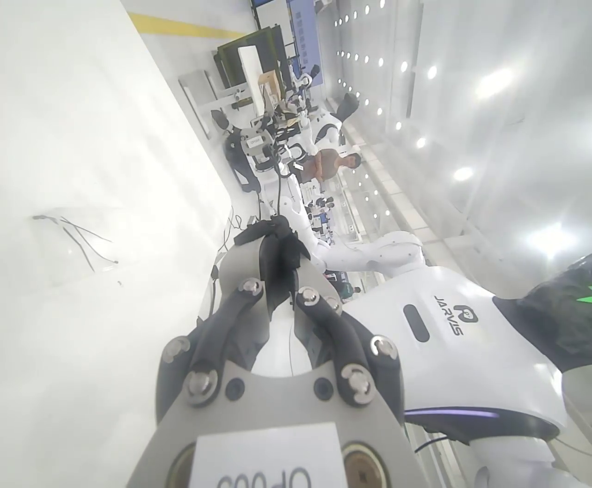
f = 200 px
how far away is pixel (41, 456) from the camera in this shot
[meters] 0.227m
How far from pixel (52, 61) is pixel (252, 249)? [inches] 19.0in
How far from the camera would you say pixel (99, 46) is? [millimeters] 391mm
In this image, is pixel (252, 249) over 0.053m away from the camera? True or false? true
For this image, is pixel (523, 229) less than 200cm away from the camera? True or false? false
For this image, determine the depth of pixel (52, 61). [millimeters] 314mm
